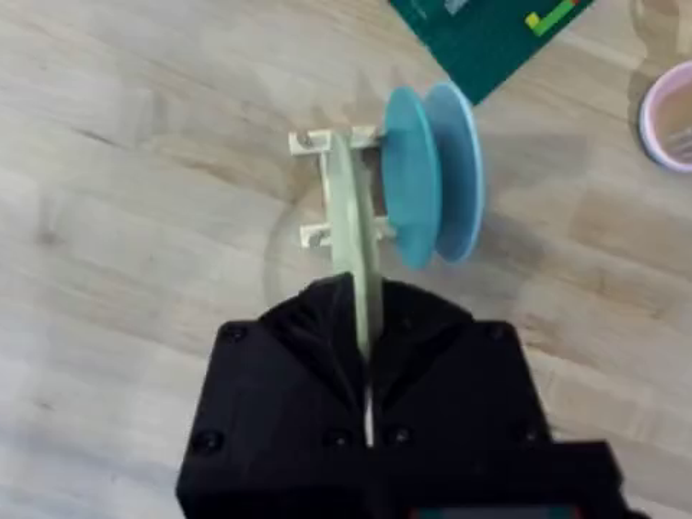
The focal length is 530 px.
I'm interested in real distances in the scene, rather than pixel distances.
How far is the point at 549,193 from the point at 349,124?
16.4cm

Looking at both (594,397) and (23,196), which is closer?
(23,196)

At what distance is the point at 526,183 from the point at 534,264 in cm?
6.4

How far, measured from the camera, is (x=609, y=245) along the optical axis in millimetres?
411

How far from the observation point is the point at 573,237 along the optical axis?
409 mm

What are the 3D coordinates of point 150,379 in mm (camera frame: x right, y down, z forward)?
(-152, 94, 419)

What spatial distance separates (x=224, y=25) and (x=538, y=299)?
1.039 ft

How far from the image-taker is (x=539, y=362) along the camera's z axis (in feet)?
1.386

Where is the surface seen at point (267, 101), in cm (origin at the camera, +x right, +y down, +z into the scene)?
(-5.8, -11.7, 39.2)

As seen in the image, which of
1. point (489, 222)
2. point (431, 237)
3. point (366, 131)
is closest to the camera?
point (431, 237)

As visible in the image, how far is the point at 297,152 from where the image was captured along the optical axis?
381mm

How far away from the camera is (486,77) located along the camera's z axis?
1.271 feet

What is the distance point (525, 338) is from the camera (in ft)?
1.377

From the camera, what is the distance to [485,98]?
1.293 ft

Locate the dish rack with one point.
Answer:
(345, 203)

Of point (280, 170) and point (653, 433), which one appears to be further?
point (653, 433)

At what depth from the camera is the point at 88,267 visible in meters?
0.406

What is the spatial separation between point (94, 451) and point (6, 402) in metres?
0.077
